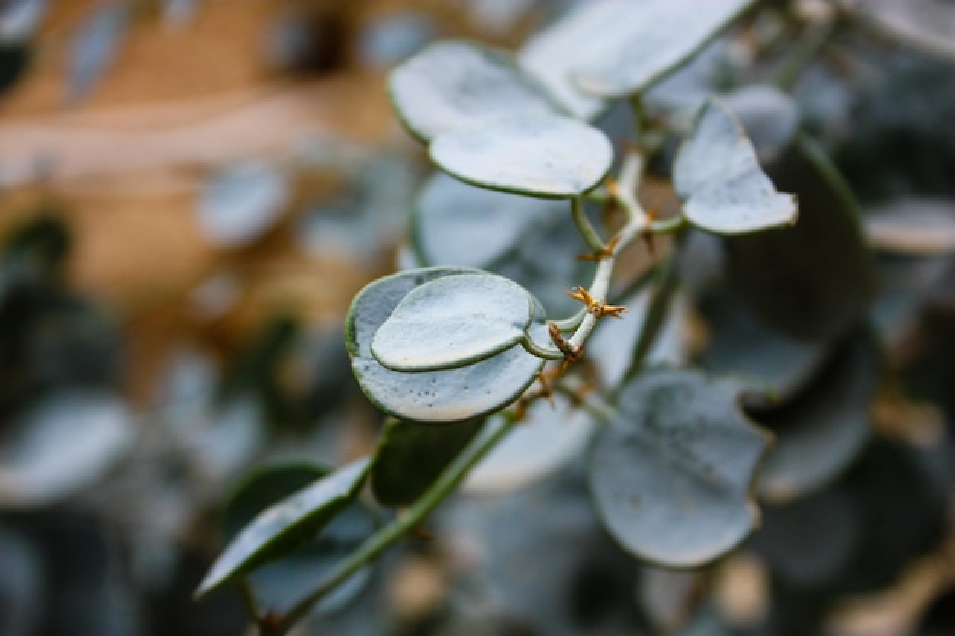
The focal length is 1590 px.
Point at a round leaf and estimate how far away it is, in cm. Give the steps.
Pixel: (678, 468)
Endpoints: (673, 566), (682, 371)
Size in pixels = sqrt((682 - 673)^2 + (566 - 371)^2) = 195 px
Physical size ≈ 3.6 cm
Distance from the camera = focal length * physical size / size in pixels = 1590 * 3.6 / 195 = 29.4 cm
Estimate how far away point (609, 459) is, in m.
0.298
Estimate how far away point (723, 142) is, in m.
0.272
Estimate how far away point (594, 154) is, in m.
0.258
